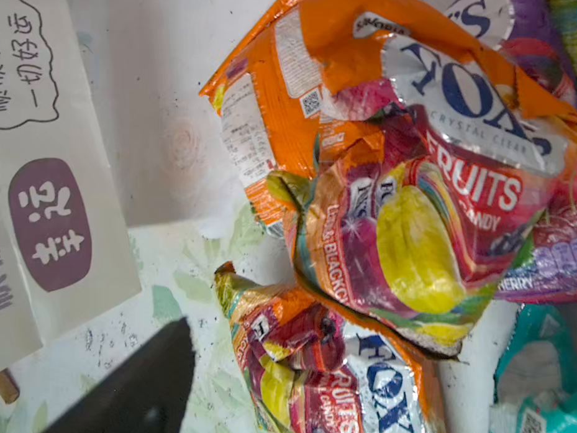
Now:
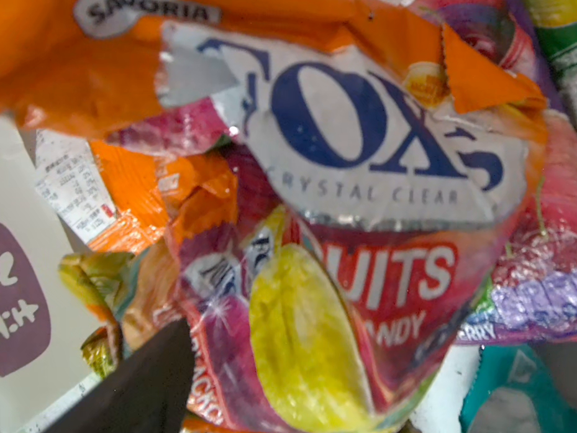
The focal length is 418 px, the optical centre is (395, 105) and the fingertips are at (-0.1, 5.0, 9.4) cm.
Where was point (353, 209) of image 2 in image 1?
[472, 140]
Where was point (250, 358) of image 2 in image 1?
[375, 254]
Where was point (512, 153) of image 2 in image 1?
[557, 142]
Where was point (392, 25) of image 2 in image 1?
[490, 58]
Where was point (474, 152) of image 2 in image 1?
[535, 134]
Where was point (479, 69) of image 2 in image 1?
[538, 93]
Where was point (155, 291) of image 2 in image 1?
[327, 197]
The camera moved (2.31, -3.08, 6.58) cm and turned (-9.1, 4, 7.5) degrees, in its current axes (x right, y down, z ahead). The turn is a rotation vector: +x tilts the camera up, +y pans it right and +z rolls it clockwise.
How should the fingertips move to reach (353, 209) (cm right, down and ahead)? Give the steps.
Same point in image 1: (472, 140)
Lens distortion: small
Corrected for the turn = (472, 140) rotated by (9.1, -4, -7.5) degrees = (442, 65)
Disparity in y = 65 - 209 = -144 px
Pixels from centre = 65 - 105 = -40 px
Depth = (focal length · move down - pixels from centre · move ahead) / disparity = (418 · (-3.08) - (-40) · 6.58) / (-144) = (-1287.44 - (-263.2)) / (-144) = -1024.24 / (-144) = 7.1 cm
Right of the camera = (x - centre x) · depth / focal length = (353 - 395) · 7.1 / 418 = -0.7 cm
Down from the camera = (y - centre y) · depth / focal length = (209 - 105) · 7.1 / 418 = 1.8 cm
Offset = (right, down, depth) - fingertips = (-0.7, 1.8, 7.1) - (-0.1, 5.0, 9.4) = (-0.6, -3.2, -2.3) cm
Between the fingers? no
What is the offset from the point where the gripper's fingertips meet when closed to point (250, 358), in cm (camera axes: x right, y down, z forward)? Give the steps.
Same point in image 1: (375, 254)
Lens distortion: small
Corrected for the turn = (375, 254) rotated by (9.1, -4, -7.5) degrees = (362, 186)
Disparity in y = 186 - 358 = -172 px
Pixels from centre = 186 - 105 = 81 px
Depth = (focal length · move down - pixels from centre · move ahead) / disparity = (418 · (-3.08) - 81 · 6.58) / (-172) = (-1287.44 - 532.98) / (-172) = -1820.42 / (-172) = 10.6 cm
Right of the camera ≈ -3.7 cm
Down from the camera ≈ 6.0 cm
Offset = (right, down, depth) - fingertips = (-3.7, 6.0, 10.6) - (-0.1, 5.0, 9.4) = (-3.6, 1.0, 1.2) cm
Between the fingers? maybe
